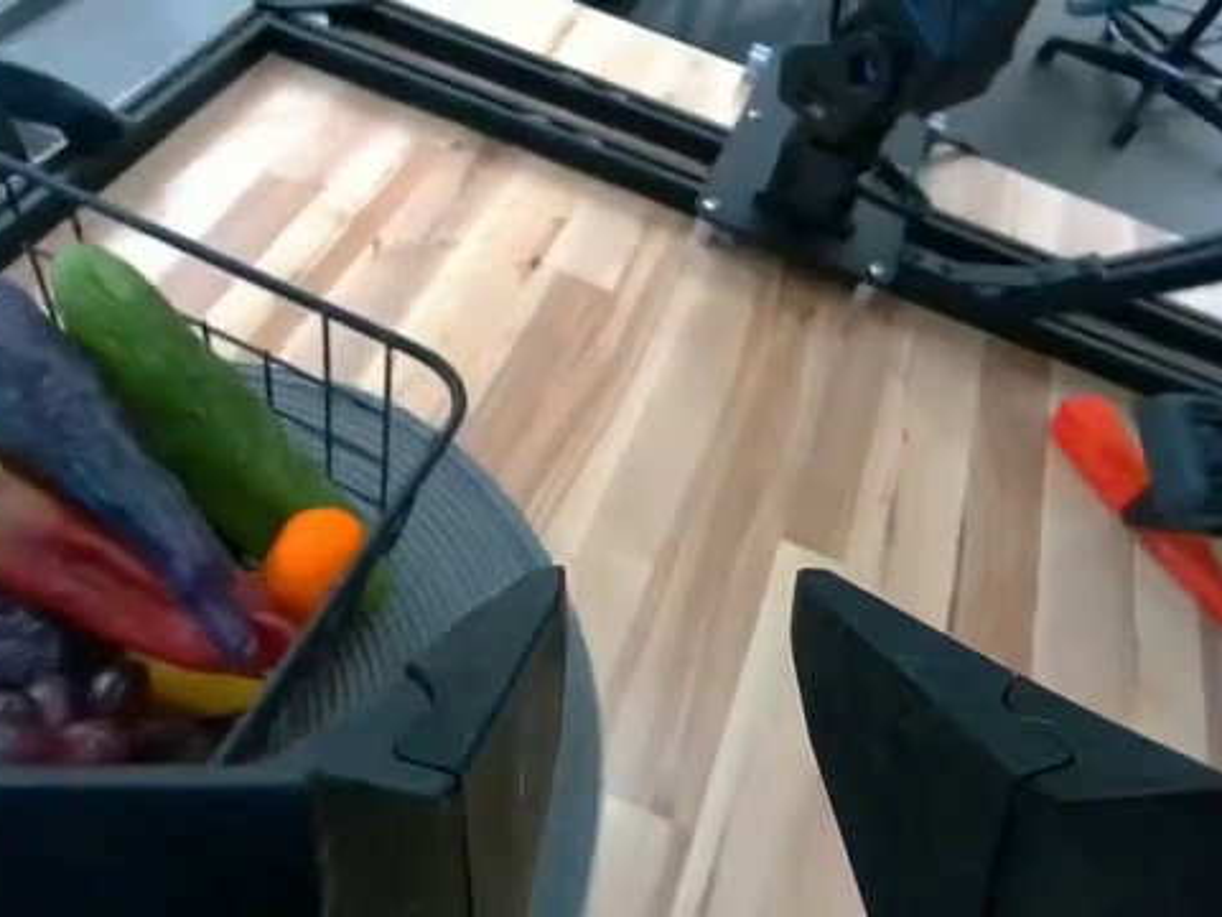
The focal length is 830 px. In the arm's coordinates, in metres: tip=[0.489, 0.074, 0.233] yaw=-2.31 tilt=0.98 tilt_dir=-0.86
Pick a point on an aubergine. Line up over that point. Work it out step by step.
Aubergine: at (16, 396)
Spot straight below the gripper: (539, 896)
Offset right in the picture ≈ -0.175 m
Offset up in the picture ≈ 0.113 m
Picture right, in the arm's axes = (cos(yaw), sin(yaw)) = (cos(-2.31), sin(-2.31)) = (-0.674, -0.739)
Picture up, in the arm's axes = (-sin(yaw), cos(yaw)) = (0.739, -0.674)
Move = offset right × picture right + offset up × picture up = -0.175 × (-0.674, -0.739) + 0.113 × (0.739, -0.674) = (0.201, 0.053) m
Target = tip + move = (0.489, 0.074) + (0.201, 0.053) = (0.690, 0.127) m
Distance to move = √(0.201² + 0.053²) = 0.208 m
Lined up already (within 0.02 m)? 0.208 ≥ 0.02, so no
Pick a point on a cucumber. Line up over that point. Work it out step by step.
Cucumber: at (194, 408)
Spot straight below the gripper: (539, 896)
Offset right in the picture ≈ -0.135 m
Offset up in the picture ≈ 0.133 m
Picture right, in the arm's axes = (cos(yaw), sin(yaw)) = (cos(-2.31), sin(-2.31)) = (-0.674, -0.739)
Picture up, in the arm's axes = (-sin(yaw), cos(yaw)) = (0.739, -0.674)
Move = offset right × picture right + offset up × picture up = -0.135 × (-0.674, -0.739) + 0.133 × (0.739, -0.674) = (0.189, 0.010) m
Target = tip + move = (0.489, 0.074) + (0.189, 0.010) = (0.678, 0.084) m
Distance to move = √(0.189² + 0.010²) = 0.189 m
Lined up already (within 0.02 m)? 0.189 ≥ 0.02, so no
